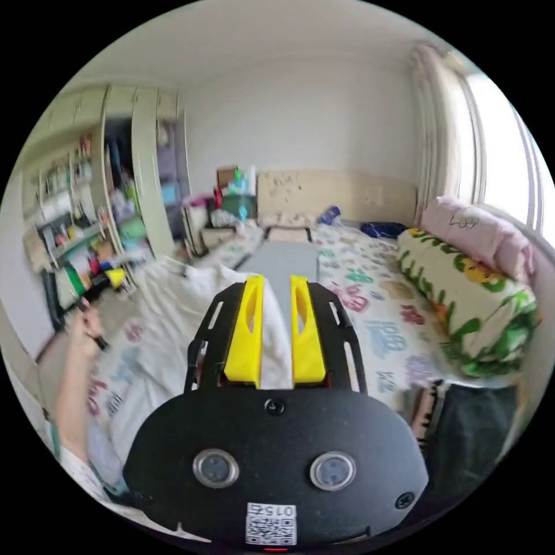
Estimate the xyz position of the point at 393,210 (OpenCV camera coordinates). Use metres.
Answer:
(2.018, -1.240, 2.238)

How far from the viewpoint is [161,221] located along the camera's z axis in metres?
2.74

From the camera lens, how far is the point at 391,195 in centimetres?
215.8

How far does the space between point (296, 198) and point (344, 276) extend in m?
2.05

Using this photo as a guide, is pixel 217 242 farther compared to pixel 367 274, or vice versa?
pixel 217 242

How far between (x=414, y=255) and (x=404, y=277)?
203 millimetres

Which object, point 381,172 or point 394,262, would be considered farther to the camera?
point 381,172

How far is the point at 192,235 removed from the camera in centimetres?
283.6

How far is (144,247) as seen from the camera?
8.353ft

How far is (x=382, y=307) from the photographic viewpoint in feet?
2.64

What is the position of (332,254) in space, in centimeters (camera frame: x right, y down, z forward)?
(51.6, -26.0, 146.0)

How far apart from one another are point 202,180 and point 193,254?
1.59 metres

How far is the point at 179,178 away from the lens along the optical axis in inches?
112.33

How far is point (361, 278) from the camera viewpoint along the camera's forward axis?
3.533ft

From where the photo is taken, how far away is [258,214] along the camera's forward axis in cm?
283.1

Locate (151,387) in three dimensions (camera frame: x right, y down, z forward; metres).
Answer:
(-0.493, 0.413, 0.439)

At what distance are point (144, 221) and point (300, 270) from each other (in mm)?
3132

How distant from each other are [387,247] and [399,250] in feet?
1.47

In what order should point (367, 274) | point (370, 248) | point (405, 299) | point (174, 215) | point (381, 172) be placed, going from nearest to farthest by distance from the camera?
1. point (405, 299)
2. point (367, 274)
3. point (370, 248)
4. point (381, 172)
5. point (174, 215)

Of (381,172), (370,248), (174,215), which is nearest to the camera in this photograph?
(370,248)

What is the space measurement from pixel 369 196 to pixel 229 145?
2.73 m

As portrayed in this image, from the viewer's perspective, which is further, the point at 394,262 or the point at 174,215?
the point at 174,215

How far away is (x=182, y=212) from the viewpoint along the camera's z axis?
268.5 cm
